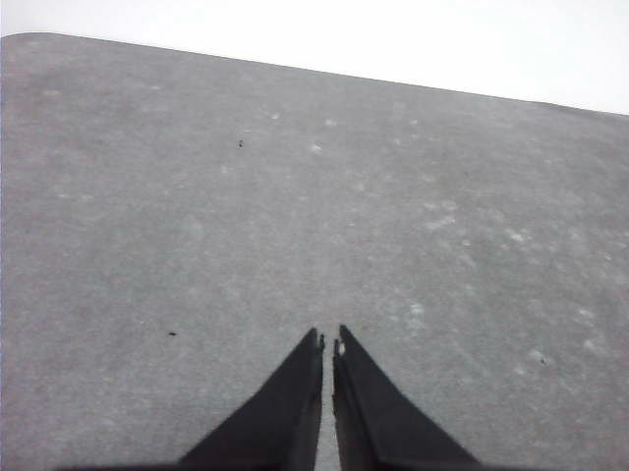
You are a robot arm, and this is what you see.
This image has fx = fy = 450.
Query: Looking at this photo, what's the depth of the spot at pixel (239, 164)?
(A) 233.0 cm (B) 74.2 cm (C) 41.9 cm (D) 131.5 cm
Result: C
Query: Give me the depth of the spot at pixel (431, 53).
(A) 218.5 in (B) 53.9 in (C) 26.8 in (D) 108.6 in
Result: C
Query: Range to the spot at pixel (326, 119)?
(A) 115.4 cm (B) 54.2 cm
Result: B
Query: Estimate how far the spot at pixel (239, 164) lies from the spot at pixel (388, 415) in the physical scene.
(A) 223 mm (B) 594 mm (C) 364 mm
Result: C
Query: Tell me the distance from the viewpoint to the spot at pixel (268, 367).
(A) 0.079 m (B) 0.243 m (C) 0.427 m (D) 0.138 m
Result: B
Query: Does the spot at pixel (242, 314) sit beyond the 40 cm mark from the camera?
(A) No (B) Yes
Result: A
